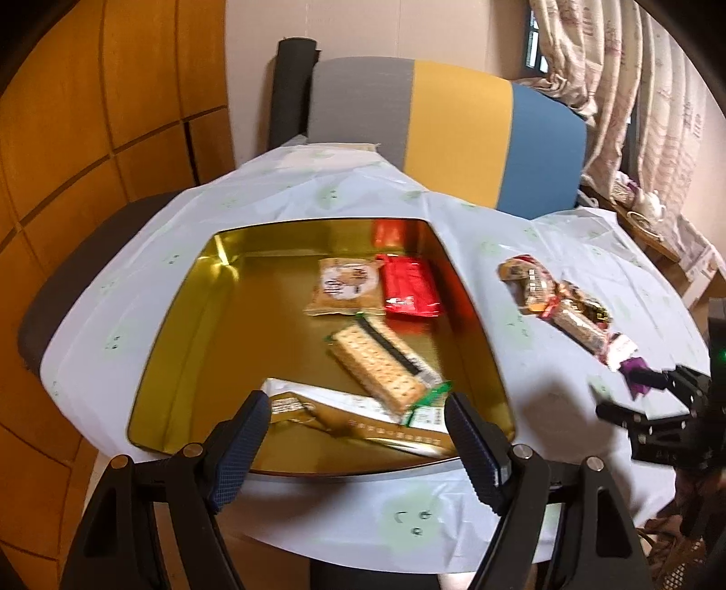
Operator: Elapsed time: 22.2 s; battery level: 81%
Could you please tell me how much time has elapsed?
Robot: The elapsed time is 22.2 s.
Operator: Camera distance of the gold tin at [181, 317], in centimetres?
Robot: 24.1cm
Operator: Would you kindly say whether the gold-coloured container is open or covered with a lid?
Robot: The gold-coloured container is open.
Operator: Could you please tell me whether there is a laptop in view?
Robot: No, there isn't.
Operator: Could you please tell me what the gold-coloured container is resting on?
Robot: It is resting on a table covered with a pale cloth.
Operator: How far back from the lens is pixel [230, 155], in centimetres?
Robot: 118.0cm
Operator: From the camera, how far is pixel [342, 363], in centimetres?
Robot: 25.1cm
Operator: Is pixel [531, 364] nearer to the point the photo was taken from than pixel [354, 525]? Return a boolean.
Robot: false
